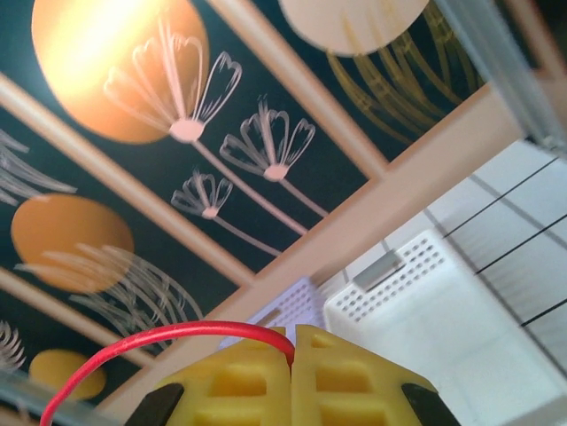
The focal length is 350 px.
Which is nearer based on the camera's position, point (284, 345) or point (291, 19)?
point (284, 345)

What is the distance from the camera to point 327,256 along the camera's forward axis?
28.68 inches

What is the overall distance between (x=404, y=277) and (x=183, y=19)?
1.678 feet

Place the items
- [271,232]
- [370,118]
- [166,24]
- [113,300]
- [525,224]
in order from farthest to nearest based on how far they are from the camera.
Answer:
[113,300]
[271,232]
[370,118]
[166,24]
[525,224]

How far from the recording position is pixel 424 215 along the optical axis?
653 mm

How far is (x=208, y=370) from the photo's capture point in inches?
2.71

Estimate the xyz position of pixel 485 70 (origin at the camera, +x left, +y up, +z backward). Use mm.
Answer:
(-333, 240, -569)

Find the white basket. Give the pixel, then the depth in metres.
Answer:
[416, 302], 0.532 metres

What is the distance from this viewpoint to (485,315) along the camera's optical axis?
1.452 feet

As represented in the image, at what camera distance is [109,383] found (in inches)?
34.53

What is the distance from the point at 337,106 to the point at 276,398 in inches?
22.84

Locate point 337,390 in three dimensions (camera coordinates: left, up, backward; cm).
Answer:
(-1.1, -3.6, -7.1)

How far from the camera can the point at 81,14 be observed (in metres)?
0.51

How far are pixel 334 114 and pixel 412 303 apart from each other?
0.33 meters

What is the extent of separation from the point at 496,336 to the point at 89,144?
2.202 ft

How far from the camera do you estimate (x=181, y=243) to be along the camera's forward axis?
0.70 m

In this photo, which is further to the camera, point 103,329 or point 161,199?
point 103,329

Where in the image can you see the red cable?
(177, 334)

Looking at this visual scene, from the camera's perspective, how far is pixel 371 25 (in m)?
0.54
